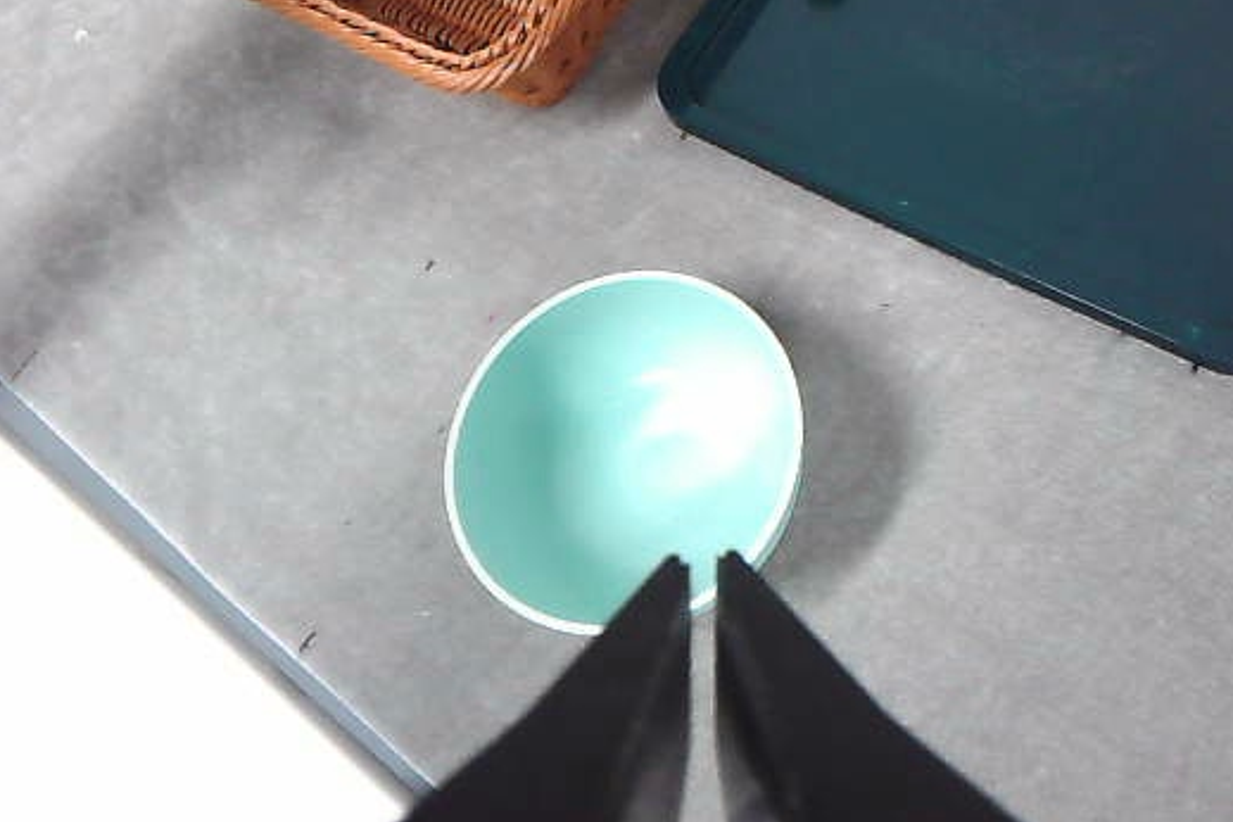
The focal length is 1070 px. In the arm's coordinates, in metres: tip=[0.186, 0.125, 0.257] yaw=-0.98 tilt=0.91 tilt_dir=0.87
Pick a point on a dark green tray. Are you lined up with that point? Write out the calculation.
Dark green tray: pixel (1151, 110)
Where the gripper would land, going straight down: (956, 789)
Gap right in the picture ≈ 0.092 m
Gap up in the picture ≈ 0.222 m
Picture right, in the arm's axes = (cos(yaw), sin(yaw)) = (cos(-0.98), sin(-0.98)) = (0.557, -0.830)
Picture up, in the arm's axes = (-sin(yaw), cos(yaw)) = (0.830, 0.557)
Move = gap right * picture right + gap up * picture up = 0.092 * (0.557, -0.830) + 0.222 * (0.830, 0.557) = (0.236, 0.047) m
New position = tip + move = (0.186, 0.125) + (0.236, 0.047) = (0.422, 0.172) m
Length of the move = sqrt(0.236^2 + 0.047^2) = 0.241 m
Lined up (within 0.02 m)? 0.241 >= 0.02, so no
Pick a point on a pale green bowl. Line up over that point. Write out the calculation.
Pale green bowl: pixel (628, 424)
Where the gripper would land, going straight down: (956, 789)
Gap right in the picture ≈ -0.106 m
Gap up in the picture ≈ 0.127 m
Picture right, in the arm's axes = (cos(yaw), sin(yaw)) = (cos(-0.98), sin(-0.98)) = (0.557, -0.830)
Picture up, in the arm's axes = (-sin(yaw), cos(yaw)) = (0.830, 0.557)
Move = gap right * picture right + gap up * picture up = -0.106 * (0.557, -0.830) + 0.127 * (0.830, 0.557) = (0.046, 0.159) m
New position = tip + move = (0.186, 0.125) + (0.046, 0.159) = (0.232, 0.284) m
Length of the move = sqrt(0.046^2 + 0.159^2) = 0.166 m
Already lined up (within 0.02 m)? 0.166 >= 0.02, so no
